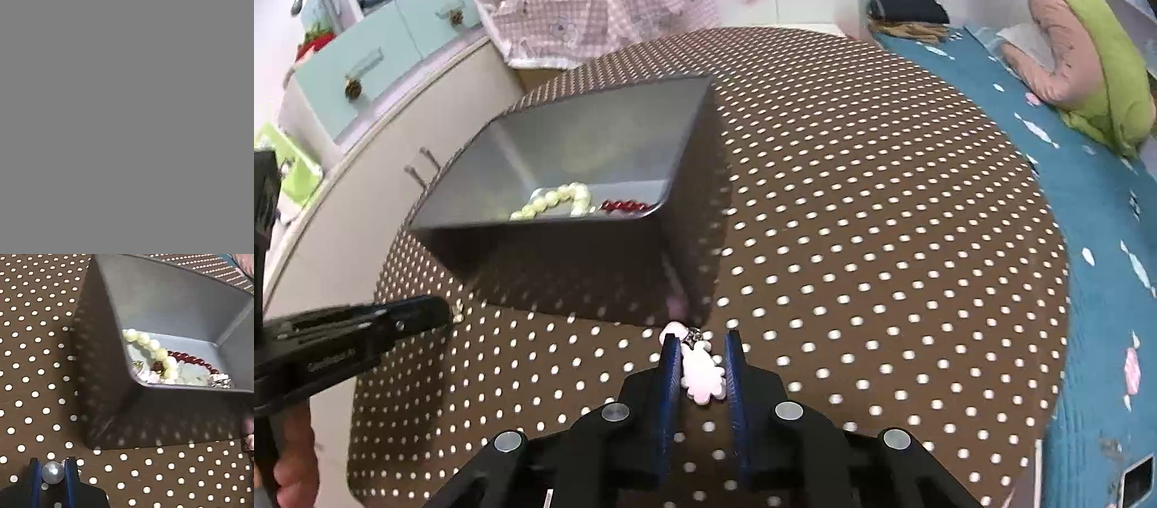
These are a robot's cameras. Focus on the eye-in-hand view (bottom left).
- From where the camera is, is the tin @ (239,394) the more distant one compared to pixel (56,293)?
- No.
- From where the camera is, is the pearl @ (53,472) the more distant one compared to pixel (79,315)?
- No.
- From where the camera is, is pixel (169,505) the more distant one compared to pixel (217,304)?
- No.
